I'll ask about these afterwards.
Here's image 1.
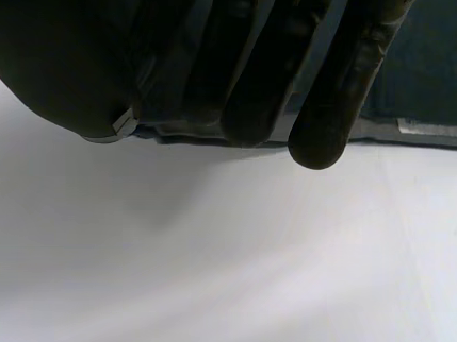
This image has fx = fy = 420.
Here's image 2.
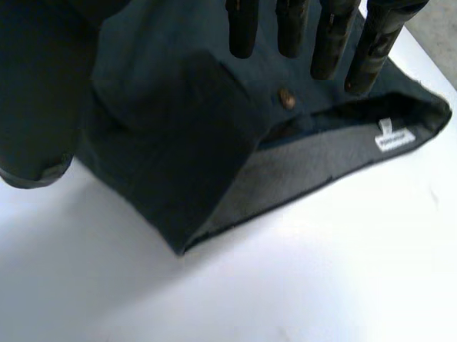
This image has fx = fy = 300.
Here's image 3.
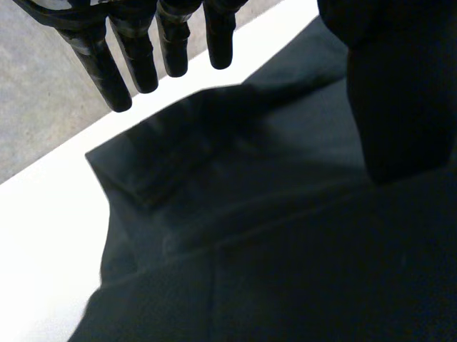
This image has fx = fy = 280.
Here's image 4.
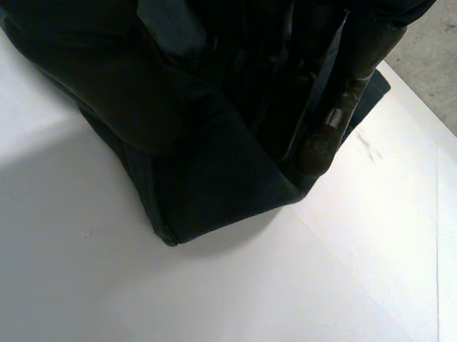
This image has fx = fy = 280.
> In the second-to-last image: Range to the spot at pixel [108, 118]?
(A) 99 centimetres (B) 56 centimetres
(B) 56 centimetres
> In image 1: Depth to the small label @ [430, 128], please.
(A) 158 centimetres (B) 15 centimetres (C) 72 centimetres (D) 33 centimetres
(D) 33 centimetres
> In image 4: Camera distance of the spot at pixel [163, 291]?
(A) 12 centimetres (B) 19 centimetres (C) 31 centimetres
(A) 12 centimetres
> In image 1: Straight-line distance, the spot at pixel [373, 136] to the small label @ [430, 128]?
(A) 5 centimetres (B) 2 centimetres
(A) 5 centimetres
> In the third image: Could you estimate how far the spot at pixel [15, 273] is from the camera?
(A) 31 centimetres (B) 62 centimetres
(A) 31 centimetres
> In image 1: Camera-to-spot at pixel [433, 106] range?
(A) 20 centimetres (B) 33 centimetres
(B) 33 centimetres
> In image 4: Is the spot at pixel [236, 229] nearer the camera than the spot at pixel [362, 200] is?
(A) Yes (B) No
(A) Yes
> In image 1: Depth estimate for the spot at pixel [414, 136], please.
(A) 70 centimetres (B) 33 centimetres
(B) 33 centimetres
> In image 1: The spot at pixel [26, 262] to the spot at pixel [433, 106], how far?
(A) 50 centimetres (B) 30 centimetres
(B) 30 centimetres
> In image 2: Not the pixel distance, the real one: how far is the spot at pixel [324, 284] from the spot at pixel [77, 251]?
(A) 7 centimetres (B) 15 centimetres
(B) 15 centimetres
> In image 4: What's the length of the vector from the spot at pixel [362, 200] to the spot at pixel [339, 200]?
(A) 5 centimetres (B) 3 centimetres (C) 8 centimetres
(B) 3 centimetres
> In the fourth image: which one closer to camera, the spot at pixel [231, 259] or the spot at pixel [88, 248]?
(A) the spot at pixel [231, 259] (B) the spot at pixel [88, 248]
(B) the spot at pixel [88, 248]
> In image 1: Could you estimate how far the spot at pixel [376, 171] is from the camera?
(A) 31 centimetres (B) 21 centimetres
(A) 31 centimetres
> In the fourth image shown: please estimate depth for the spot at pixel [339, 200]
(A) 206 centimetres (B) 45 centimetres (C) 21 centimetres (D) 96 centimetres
(C) 21 centimetres
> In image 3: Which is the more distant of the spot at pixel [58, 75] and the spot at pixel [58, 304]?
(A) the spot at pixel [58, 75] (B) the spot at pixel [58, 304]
(A) the spot at pixel [58, 75]
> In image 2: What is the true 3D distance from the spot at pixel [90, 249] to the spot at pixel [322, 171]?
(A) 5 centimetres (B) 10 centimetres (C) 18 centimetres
(C) 18 centimetres
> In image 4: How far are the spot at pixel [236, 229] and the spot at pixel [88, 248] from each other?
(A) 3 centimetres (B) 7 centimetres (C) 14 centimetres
(B) 7 centimetres
